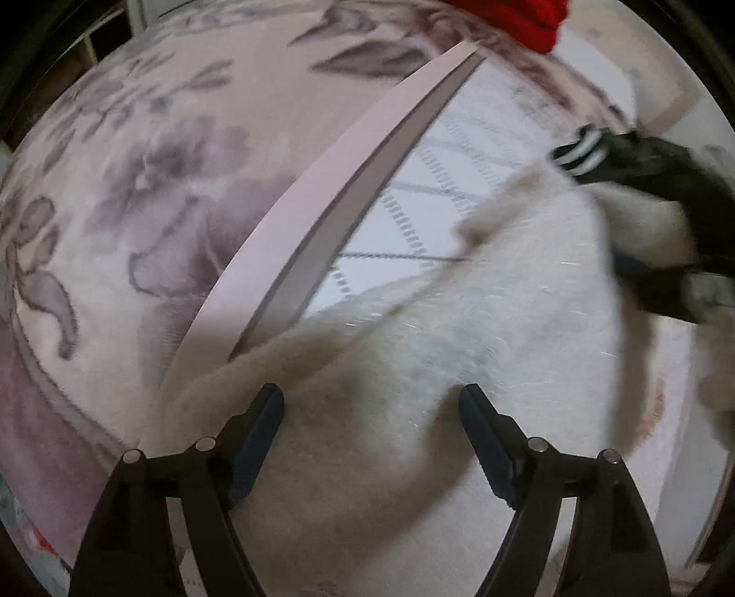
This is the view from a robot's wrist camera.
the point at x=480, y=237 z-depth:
18.6cm
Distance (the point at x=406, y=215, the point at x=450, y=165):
7.2cm
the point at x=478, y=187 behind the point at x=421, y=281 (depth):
4.5cm
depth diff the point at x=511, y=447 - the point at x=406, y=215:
-10.8cm
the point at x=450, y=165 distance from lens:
20.3cm
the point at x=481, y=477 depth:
12.6cm
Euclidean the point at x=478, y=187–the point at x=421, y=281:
11.4cm
